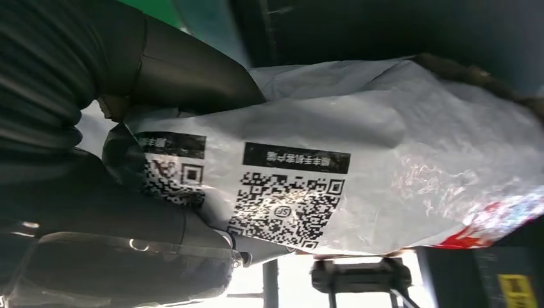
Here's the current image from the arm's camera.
depth of point <339, 287> = 496 mm
point <480, 265> camera range = 288 mm
point <499, 246> camera range = 290 mm
